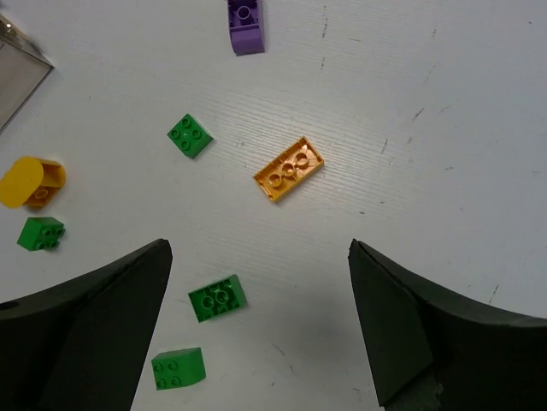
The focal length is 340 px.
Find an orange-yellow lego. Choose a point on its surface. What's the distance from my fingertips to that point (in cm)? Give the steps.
Where the fingertips would meet: at (259, 248), depth ≈ 14.9 cm
Orange-yellow lego: at (299, 162), depth ≈ 32.5 cm
Ahead = object depth - fingertip depth = 32.5 - 14.9 = 17.6 cm
Right of the fingertips ≈ 3.1 cm
Down from the fingertips ≈ -6.3 cm
Total distance = sqrt(ahead^2 + right^2 + down^2) = sqrt(17.6^2 + 3.1^2 + (-6.3)^2) = 18.9 cm
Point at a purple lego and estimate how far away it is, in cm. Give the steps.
Pixel: (253, 43)
Edge pixels: (229, 28), (260, 26)
Apparent size = sqrt((260 - 229)^2 + (28 - 26)^2) = 31 px
Real size ≈ 3.1 cm
Distance from the camera = focal length * real size / apparent size = 340 * 3.1 / 31 = 34.0 cm
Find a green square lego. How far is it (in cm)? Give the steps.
Pixel: (189, 136)
Edge pixels: (176, 124), (202, 149)
Apparent size = sqrt((202 - 176)^2 + (149 - 124)^2) = 36 px
Real size ≈ 3.6 cm
Distance from the camera = focal length * real size / apparent size = 340 * 3.6 / 36 = 34.0 cm
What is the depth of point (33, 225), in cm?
35.1
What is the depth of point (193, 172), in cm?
35.7
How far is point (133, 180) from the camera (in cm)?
36.8
